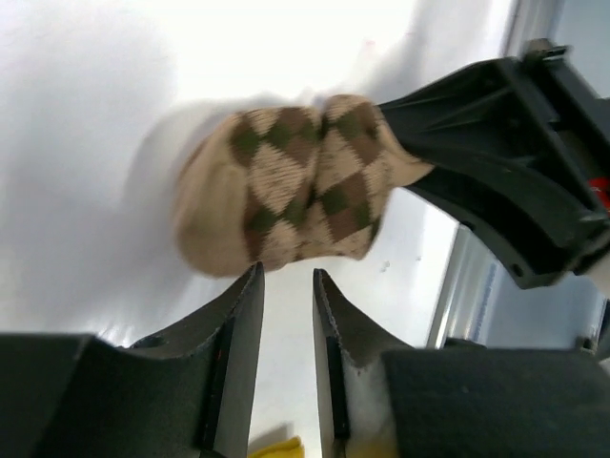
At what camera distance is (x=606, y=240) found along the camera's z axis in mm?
150

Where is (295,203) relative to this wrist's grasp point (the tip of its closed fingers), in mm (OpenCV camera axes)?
(2, -31, 24)

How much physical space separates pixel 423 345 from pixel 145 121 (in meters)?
0.278

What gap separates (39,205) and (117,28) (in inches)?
2.99

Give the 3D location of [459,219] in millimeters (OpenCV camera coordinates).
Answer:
(84, -6, 200)

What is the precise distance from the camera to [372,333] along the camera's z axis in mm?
84

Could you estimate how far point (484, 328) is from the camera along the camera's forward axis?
38.3 cm

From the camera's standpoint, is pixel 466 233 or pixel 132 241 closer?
pixel 132 241

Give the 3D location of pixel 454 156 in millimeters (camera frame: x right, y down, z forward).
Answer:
(70, -35, 173)

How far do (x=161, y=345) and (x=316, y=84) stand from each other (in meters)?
0.181

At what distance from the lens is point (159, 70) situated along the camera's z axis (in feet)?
0.521

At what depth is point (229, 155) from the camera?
16.2cm

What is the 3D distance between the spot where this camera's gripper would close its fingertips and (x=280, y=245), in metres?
0.023

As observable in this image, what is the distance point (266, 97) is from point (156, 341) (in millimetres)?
151

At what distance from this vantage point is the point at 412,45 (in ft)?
0.859

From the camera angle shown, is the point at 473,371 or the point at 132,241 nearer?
the point at 473,371

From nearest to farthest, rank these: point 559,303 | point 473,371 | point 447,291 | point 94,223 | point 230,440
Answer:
point 473,371, point 230,440, point 94,223, point 447,291, point 559,303

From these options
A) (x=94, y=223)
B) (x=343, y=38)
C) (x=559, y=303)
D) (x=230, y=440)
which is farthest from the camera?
(x=559, y=303)

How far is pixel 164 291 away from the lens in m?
0.172

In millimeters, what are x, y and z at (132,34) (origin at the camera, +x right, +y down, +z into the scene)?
(-70, -80, 151)

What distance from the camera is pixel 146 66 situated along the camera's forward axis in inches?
6.12

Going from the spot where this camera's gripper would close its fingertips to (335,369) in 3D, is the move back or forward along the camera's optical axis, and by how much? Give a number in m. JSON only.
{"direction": "back", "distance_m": 0.091}

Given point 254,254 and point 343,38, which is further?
point 343,38

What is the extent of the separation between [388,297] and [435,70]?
17.6cm

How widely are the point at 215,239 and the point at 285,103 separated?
0.288ft

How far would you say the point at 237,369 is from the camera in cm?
9.1

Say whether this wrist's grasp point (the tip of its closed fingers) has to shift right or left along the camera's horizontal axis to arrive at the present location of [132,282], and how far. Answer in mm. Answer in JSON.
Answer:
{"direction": "left", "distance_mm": 69}
